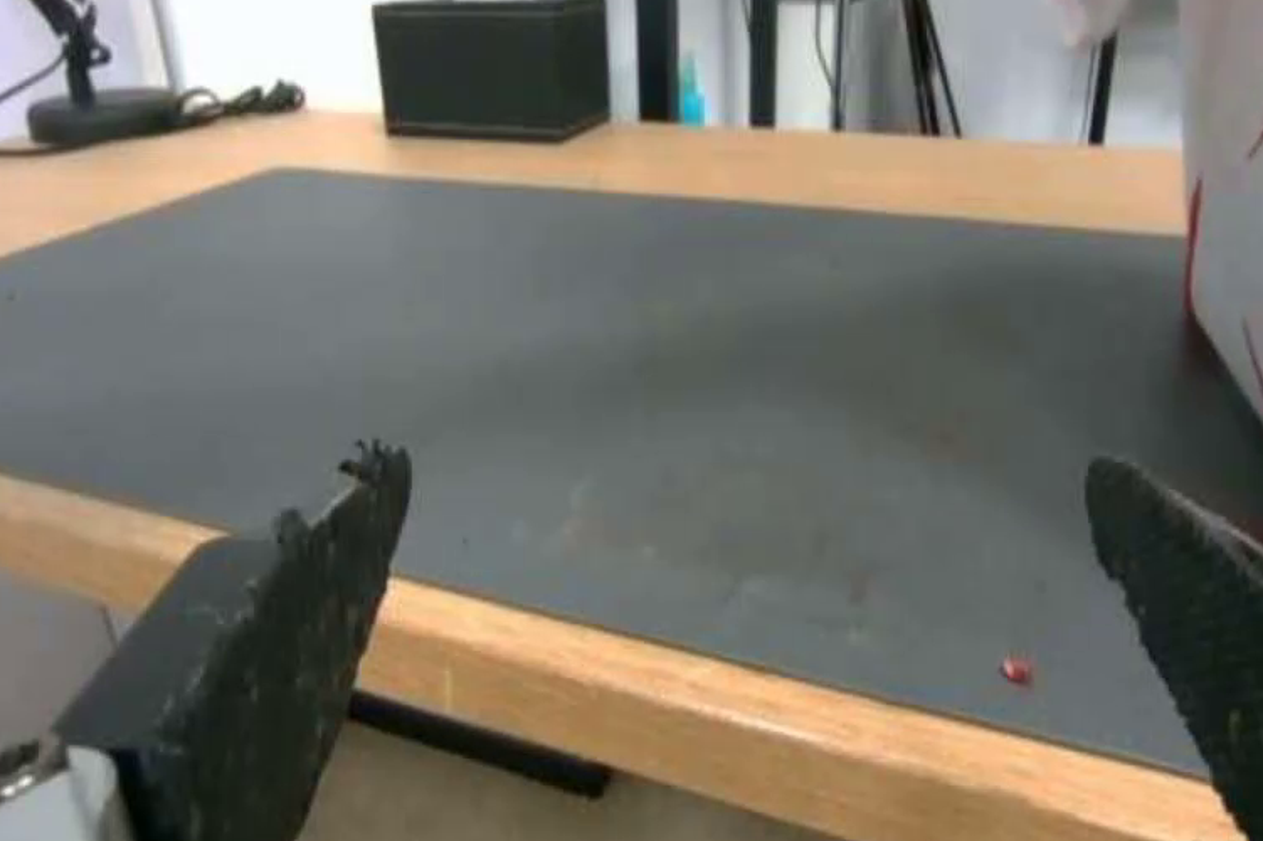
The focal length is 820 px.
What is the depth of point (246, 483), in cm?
32.5
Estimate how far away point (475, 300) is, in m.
0.465
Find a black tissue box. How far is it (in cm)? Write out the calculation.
Location: (480, 69)
Opposite edges: (380, 72), (605, 67)
Span in the image = √((605 - 380)² + (72 - 67)²) = 225 px
Real span ≈ 22.6 cm
Depth = focal length · real span / span in the image = 820 · 22.6 / 225 = 82.4 cm
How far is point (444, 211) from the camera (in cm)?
61.1
